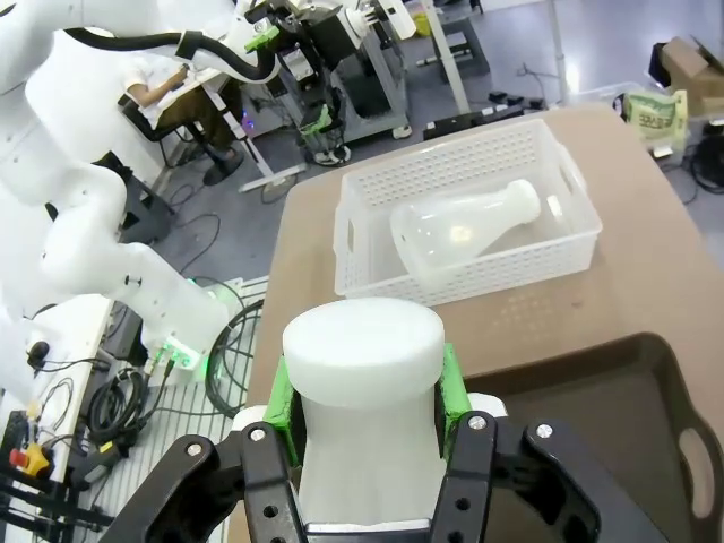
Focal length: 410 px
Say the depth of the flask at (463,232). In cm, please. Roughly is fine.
It's roughly 42 cm from the lens.
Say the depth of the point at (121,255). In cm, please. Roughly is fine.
It's roughly 57 cm from the lens.
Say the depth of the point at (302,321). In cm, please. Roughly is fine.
It's roughly 14 cm from the lens.
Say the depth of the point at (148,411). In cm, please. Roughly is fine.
It's roughly 69 cm from the lens.
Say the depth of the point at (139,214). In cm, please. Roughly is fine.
It's roughly 244 cm from the lens.
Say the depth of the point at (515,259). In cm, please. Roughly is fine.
It's roughly 40 cm from the lens.
